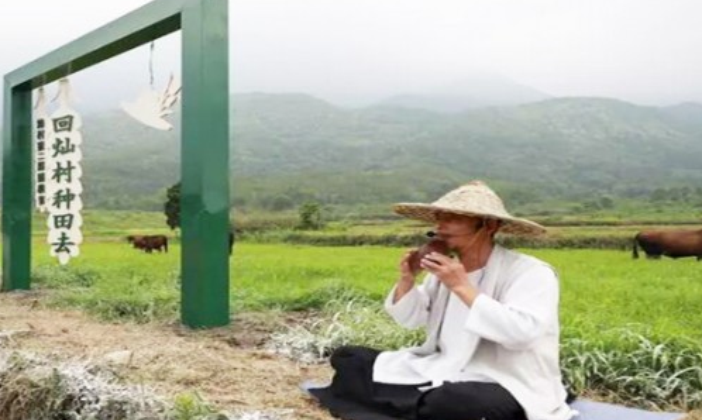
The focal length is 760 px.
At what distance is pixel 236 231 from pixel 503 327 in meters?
4.41

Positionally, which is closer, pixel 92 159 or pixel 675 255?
pixel 675 255

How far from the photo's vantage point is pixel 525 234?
2501 mm

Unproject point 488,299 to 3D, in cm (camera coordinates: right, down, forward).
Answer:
(39, 25, 215)

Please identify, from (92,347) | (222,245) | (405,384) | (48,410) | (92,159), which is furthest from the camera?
(92,159)

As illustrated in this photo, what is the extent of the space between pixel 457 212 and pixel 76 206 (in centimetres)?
414

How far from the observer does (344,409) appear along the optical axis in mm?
2469

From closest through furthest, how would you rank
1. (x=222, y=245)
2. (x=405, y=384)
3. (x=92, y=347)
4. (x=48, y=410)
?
(x=405, y=384) < (x=48, y=410) < (x=92, y=347) < (x=222, y=245)

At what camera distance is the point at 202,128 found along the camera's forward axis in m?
4.34

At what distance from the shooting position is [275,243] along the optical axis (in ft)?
20.2

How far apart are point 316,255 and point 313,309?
3.01 ft

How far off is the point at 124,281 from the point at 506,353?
452 centimetres

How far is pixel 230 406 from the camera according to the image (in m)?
2.59

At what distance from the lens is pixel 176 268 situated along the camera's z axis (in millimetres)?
6512

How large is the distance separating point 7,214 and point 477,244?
17.5ft

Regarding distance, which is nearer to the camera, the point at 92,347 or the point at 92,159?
the point at 92,347

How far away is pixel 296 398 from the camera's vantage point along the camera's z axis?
9.03 ft

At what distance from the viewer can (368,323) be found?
3.90m

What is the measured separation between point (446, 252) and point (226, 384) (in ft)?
3.64

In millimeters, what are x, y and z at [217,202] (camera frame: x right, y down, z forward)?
(-775, -45, 4392)

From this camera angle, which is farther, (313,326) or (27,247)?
(27,247)

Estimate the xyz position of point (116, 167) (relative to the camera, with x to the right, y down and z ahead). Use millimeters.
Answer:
(-2777, -508, 8906)

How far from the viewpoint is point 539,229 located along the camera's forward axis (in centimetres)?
243
